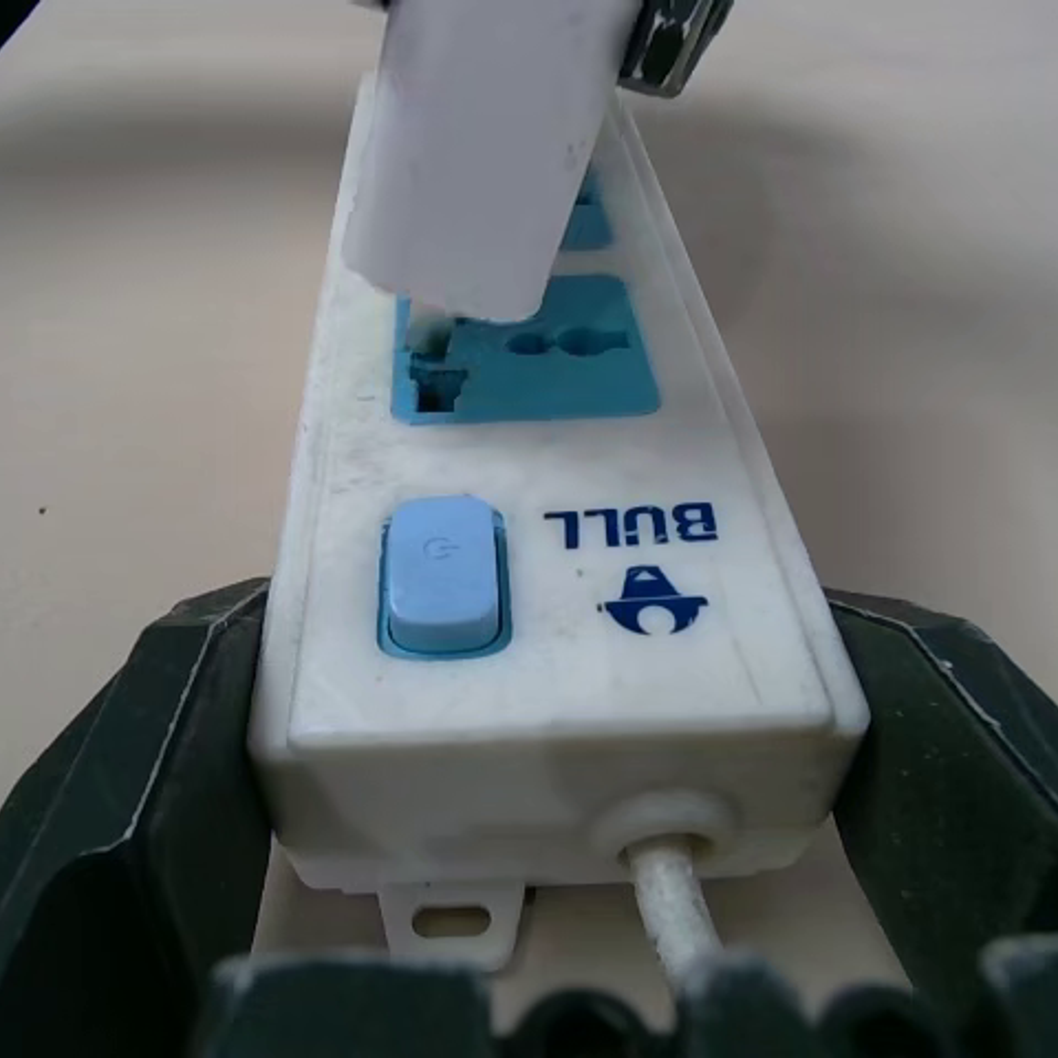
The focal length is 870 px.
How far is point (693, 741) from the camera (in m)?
0.074
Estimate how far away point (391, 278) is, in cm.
8.9
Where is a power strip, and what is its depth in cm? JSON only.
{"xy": [576, 662], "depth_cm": 7.8}
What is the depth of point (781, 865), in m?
0.086
